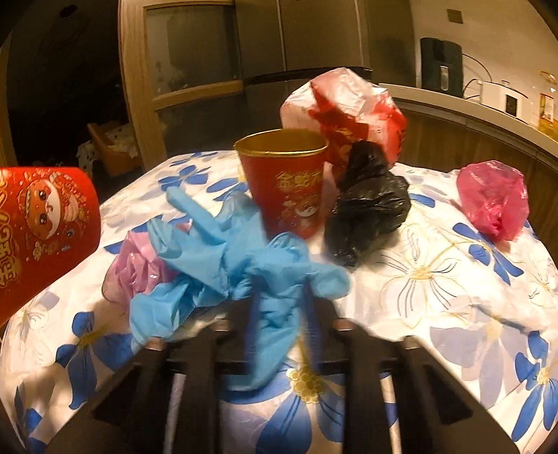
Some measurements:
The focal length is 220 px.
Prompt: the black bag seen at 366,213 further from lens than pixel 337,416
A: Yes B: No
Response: A

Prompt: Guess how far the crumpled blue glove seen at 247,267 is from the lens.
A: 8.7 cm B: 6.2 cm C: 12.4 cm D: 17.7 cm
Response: C

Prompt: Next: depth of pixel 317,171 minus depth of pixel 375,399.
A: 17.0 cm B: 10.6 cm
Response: B

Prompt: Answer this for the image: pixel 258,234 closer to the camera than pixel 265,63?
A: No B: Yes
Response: B

